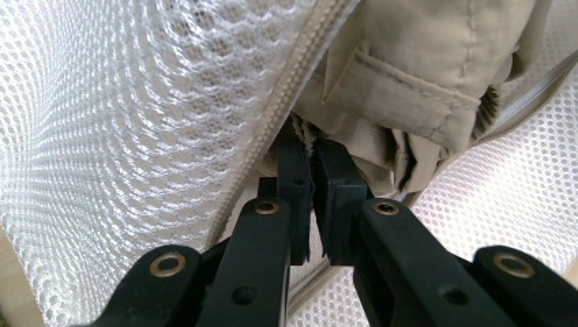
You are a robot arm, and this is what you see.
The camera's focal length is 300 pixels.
[request] depth of the surface at <194, 119>
I need it in centimetres.
[reply] 8.1 centimeters
[request] depth of the surface at <17, 132>
I need it in centimetres.
[reply] 14.8 centimeters
[request] depth of the surface at <330, 220>
I need it in centimetres.
[reply] 8.2 centimeters
[request] depth of the surface at <575, 154>
I need it in centimetres.
[reply] 16.5 centimeters
[request] depth of the surface at <25, 113>
I need it in centimetres.
[reply] 15.0 centimeters
[request] depth of the surface at <378, 229>
I need it in centimetres.
[reply] 6.4 centimeters
[request] Is the gap between the camera and the surface at <573, 130> smaller than 29 centimeters?
[reply] yes
[request] How far apart, point to point, are the surface at <575, 154> and the surface at <573, 130>? I need it in centimetres.
[reply] 1.4 centimeters
